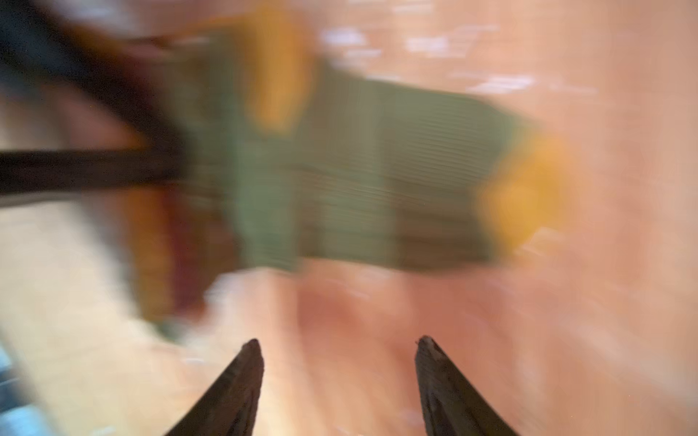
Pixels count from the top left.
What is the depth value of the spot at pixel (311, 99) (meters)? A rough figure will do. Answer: roughly 0.12 m
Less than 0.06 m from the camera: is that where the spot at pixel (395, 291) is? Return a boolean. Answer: false
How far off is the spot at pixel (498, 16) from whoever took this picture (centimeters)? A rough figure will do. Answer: roughly 13 cm
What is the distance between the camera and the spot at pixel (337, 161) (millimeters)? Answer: roughly 126 mm
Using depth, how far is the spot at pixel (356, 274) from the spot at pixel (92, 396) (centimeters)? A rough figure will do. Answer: roughly 14 cm
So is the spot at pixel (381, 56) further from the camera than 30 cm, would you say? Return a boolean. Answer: false
